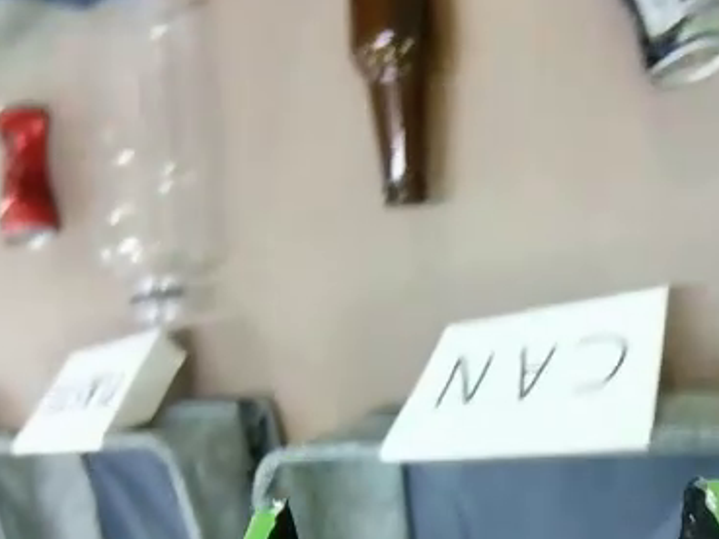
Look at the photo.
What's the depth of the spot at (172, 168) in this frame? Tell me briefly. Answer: It's 0.535 m away.
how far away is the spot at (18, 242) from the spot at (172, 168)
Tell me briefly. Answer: Looks like 0.243 m.
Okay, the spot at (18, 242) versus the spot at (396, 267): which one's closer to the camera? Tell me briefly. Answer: Looks like the spot at (396, 267).
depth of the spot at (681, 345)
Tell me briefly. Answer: Somewhere near 0.342 m.
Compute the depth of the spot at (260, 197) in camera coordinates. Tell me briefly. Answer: Close to 0.489 m.
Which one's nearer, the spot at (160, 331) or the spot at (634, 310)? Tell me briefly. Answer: The spot at (634, 310) is nearer.
